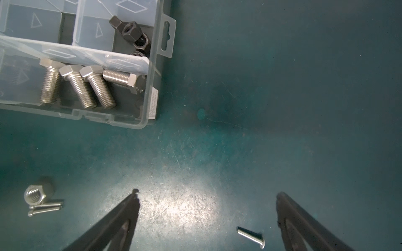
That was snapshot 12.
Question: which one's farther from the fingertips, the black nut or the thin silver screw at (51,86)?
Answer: thin silver screw

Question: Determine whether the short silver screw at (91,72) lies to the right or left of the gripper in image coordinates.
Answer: left

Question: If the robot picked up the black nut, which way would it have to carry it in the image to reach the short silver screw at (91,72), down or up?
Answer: down

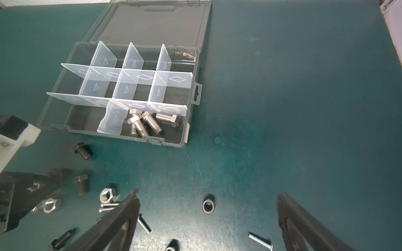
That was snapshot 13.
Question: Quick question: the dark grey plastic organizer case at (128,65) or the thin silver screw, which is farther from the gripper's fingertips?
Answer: dark grey plastic organizer case

